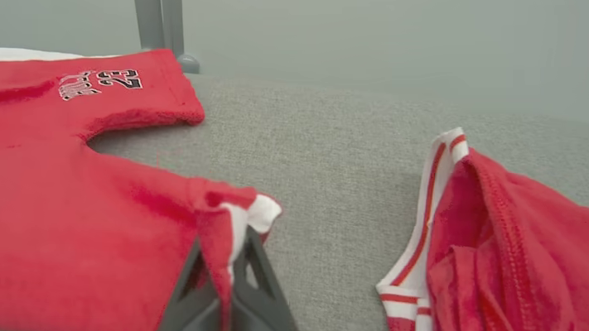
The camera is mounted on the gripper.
Along the camera's viewing axis, the logo located at (89, 79) is 301mm out.
The distance between the lens and the spot at pixel (461, 212) is 221mm.
In the real scene, the logo located at (89, 79) and the spot at pixel (574, 157) are separated by 377mm, point to point.
The distance between the lens and the spot at pixel (221, 52) is 653mm.
